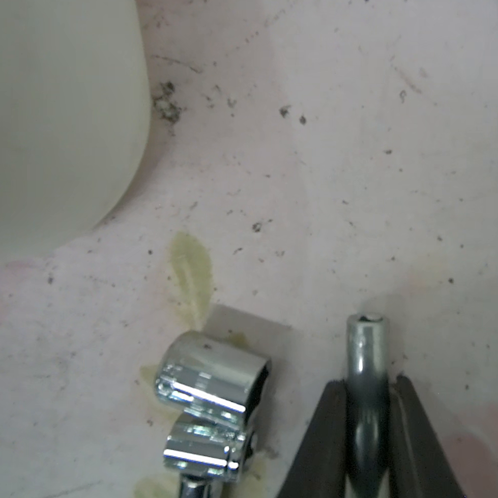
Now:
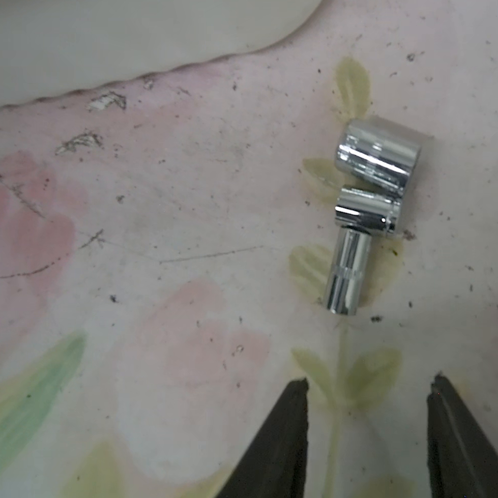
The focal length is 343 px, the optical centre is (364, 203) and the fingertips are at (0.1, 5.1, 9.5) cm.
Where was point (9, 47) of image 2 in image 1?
out of view
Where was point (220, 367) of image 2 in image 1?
out of view
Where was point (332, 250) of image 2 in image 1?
[177, 491]
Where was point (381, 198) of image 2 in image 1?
[218, 435]
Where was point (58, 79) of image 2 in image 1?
out of view
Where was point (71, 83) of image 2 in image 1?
out of view
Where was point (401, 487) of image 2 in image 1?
out of view
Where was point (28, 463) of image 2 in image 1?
out of view
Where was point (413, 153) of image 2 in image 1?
[251, 376]
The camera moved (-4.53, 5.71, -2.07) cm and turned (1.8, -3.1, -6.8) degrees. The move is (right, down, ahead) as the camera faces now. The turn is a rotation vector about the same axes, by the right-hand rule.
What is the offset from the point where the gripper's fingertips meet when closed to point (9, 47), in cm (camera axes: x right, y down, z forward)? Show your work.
In image 1: out of view, so can't triangulate
Depth by eye: about 9.6 cm
Right of the camera: about -10.0 cm
Down from the camera: about -4.1 cm
Offset = (right, down, depth) - fingertips = (-10.0, -4.1, 9.6) - (0.1, 5.1, 9.5) = (-10.1, -9.2, 0.1) cm
Between the fingers? no
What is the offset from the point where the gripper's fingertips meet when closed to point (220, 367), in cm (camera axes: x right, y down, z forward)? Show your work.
In image 1: out of view, so can't triangulate
Depth by eye: about 12.2 cm
Right of the camera: about -5.1 cm
Down from the camera: about 5.4 cm
Offset = (right, down, depth) - fingertips = (-5.1, 5.4, 12.2) - (0.1, 5.1, 9.5) = (-5.2, 0.3, 2.7) cm
Between the fingers? no
